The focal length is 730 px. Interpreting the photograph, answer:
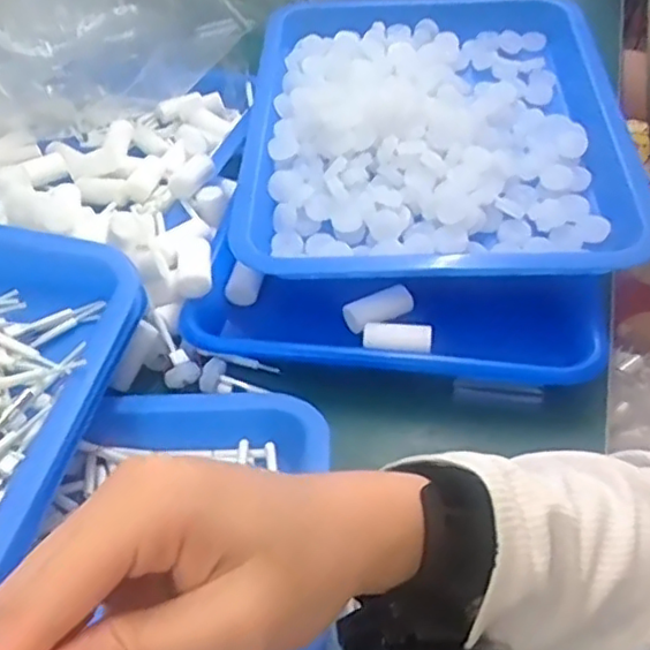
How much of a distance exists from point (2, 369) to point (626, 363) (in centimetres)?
88.8

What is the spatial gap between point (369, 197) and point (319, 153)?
65mm

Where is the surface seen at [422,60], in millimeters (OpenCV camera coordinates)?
(75, -204, 558)

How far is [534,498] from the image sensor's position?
25.7 centimetres

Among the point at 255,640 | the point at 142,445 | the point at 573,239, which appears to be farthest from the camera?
the point at 573,239

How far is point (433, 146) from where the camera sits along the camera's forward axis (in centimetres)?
49.3

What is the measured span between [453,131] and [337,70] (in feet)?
0.375

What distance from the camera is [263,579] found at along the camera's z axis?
19.1cm

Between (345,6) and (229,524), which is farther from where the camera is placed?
(345,6)

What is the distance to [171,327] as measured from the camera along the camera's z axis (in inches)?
17.13

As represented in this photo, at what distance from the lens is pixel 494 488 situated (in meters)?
0.251

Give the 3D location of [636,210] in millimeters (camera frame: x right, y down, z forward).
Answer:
(192, -71, 443)

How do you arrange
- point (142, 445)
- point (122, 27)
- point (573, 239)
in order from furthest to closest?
point (122, 27), point (573, 239), point (142, 445)

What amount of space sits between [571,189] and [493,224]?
0.062 metres

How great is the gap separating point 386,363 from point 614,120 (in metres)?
0.242

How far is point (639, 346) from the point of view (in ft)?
4.906

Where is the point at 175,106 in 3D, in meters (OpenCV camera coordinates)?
(-0.131, -0.192, 0.636)

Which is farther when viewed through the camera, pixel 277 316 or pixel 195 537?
pixel 277 316

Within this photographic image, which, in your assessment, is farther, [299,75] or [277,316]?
[299,75]

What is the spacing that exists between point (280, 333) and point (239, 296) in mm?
37

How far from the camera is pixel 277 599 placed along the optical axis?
0.627ft

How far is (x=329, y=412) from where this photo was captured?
1.387ft

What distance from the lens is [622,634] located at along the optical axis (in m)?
0.288
